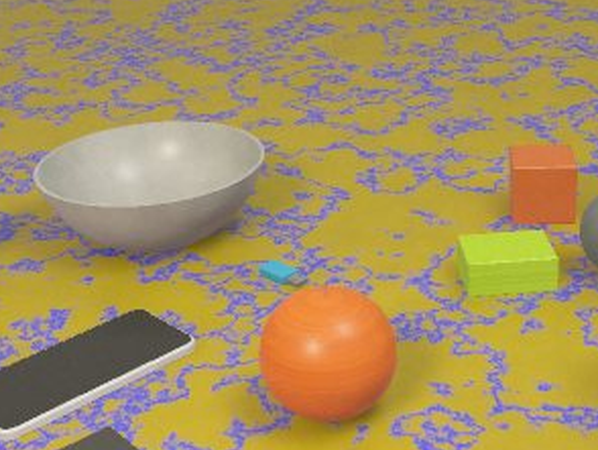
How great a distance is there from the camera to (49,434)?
0.69 meters

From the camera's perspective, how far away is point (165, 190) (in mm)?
994

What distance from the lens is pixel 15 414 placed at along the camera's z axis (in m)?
0.70

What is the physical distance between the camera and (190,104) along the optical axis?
48.96 inches

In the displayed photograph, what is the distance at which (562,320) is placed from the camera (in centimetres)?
77.1

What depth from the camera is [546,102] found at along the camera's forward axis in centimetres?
118.0
